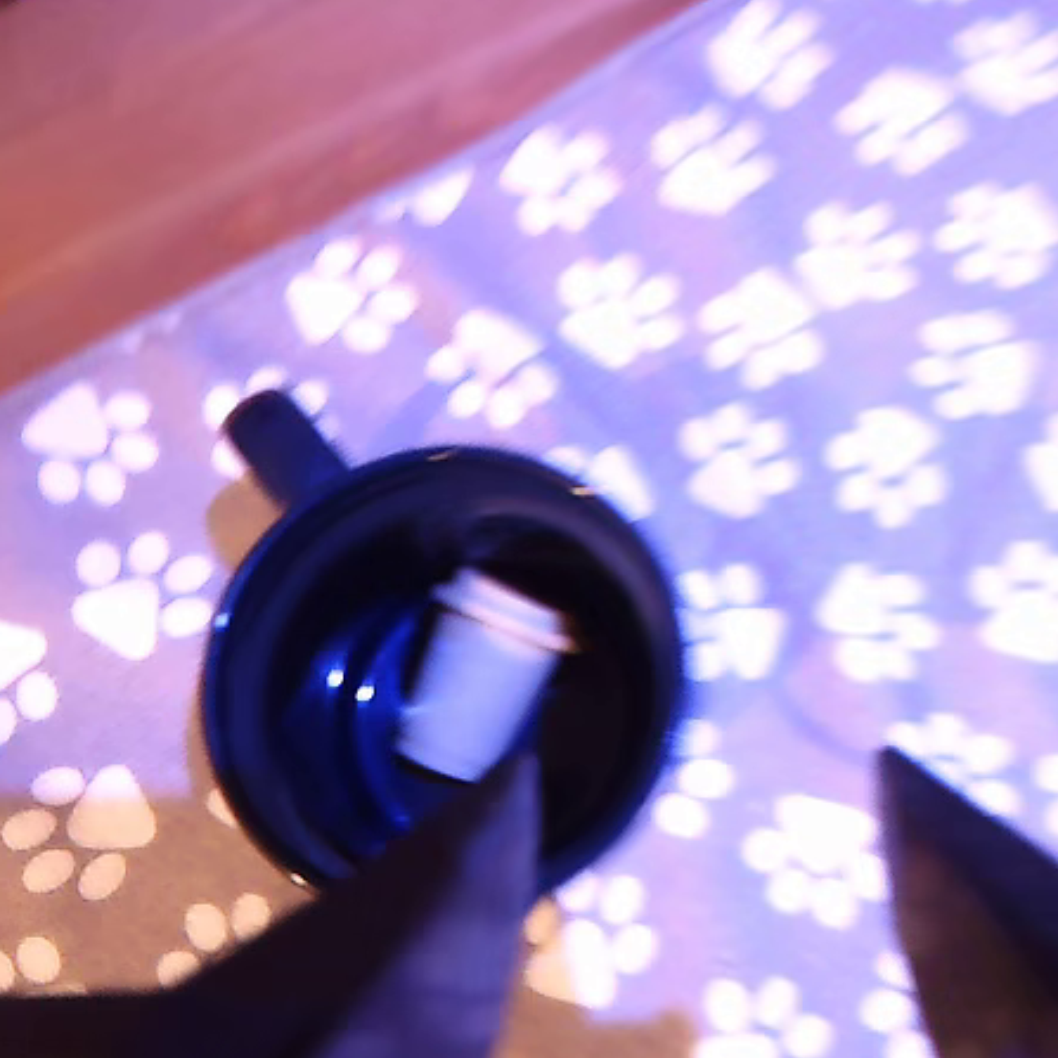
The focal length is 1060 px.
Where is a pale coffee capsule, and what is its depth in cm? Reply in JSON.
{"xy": [472, 668], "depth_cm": 21.3}
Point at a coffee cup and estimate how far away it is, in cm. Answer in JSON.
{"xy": [647, 642], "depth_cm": 18.7}
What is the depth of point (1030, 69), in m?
0.33
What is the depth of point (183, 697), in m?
0.27
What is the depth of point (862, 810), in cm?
27.3
